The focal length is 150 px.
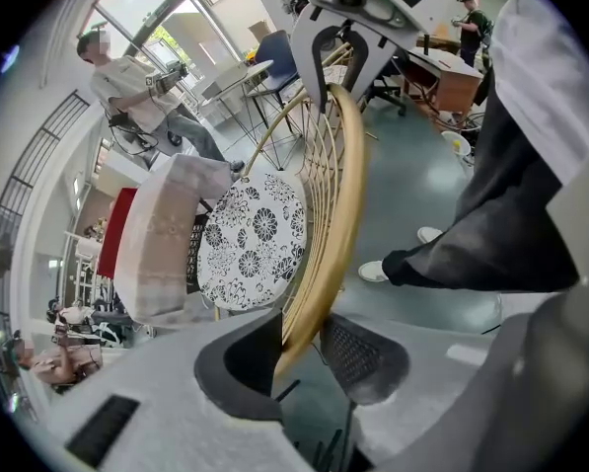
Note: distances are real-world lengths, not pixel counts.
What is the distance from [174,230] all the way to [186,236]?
0.207 feet

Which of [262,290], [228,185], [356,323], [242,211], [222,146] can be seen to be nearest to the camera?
[356,323]

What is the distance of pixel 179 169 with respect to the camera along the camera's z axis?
464 mm

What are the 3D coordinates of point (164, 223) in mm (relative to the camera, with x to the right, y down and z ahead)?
(-449, -42, 423)

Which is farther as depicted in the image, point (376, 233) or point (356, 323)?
point (376, 233)

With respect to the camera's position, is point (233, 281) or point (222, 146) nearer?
point (233, 281)

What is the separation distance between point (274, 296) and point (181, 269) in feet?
1.365

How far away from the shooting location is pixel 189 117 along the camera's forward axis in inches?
29.75

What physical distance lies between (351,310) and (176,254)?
823 mm

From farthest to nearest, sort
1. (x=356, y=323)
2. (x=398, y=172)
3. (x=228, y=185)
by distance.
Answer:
(x=398, y=172)
(x=228, y=185)
(x=356, y=323)

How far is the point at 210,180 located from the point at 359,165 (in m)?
0.704

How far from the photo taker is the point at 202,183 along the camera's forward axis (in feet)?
1.925

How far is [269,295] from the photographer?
32.9 centimetres

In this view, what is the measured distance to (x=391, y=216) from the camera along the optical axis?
744 mm

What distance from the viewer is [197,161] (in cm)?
52.0

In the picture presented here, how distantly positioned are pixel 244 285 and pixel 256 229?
161mm

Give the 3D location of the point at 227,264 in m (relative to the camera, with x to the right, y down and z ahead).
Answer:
(-0.205, 0.086, 0.431)

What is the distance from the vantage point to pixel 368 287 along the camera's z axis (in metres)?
0.691

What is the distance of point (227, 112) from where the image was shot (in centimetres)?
192.9

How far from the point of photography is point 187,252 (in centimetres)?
52.3

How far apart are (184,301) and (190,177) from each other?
0.492 meters

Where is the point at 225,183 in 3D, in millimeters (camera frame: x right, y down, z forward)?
(-334, -254, 664)

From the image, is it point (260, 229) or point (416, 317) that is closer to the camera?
point (260, 229)
